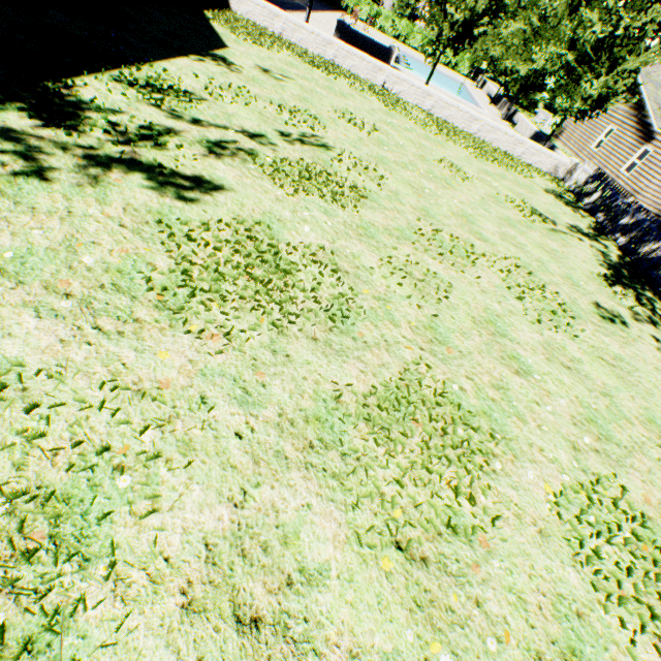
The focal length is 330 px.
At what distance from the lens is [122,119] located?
5.49 meters

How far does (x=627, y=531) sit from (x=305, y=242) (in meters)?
5.25

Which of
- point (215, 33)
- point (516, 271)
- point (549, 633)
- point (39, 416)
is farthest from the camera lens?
point (215, 33)

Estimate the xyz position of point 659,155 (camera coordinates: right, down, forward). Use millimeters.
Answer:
(18678, -9940, 18766)

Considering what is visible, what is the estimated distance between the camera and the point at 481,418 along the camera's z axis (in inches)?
157

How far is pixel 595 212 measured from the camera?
13.6 m

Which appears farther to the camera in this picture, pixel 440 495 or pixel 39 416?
pixel 440 495

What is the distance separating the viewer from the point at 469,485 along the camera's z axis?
129 inches

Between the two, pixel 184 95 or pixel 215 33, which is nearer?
pixel 184 95

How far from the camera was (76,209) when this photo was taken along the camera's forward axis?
12.6 feet

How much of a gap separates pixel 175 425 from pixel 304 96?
1090 centimetres

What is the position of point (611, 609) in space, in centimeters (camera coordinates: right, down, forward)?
(257, 255, 302)

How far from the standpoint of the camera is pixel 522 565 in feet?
9.78

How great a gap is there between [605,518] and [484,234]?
6228 mm

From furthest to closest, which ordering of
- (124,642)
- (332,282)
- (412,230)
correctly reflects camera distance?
(412,230) → (332,282) → (124,642)

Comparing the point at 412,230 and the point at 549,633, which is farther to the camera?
the point at 412,230

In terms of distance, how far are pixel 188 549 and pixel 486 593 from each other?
2400 mm

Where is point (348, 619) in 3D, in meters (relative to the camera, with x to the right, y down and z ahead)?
(0.13, 2.00, 2.29)

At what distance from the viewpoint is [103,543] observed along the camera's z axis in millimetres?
2094

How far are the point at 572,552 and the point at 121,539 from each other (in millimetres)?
3989

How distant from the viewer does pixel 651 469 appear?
4.51m

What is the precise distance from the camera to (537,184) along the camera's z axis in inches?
557

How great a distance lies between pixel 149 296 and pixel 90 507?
1976mm
